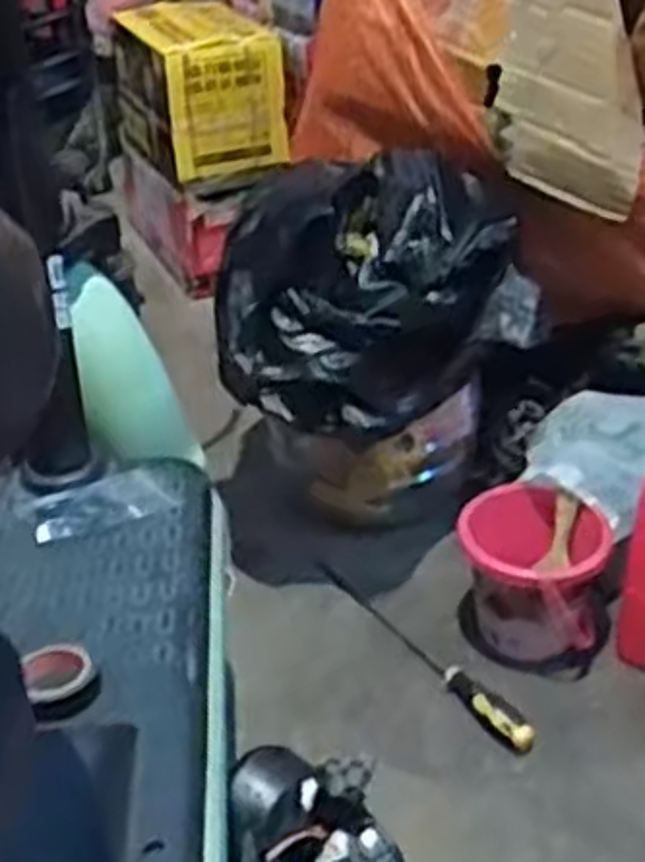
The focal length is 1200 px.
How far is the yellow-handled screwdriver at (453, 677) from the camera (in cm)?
119.4
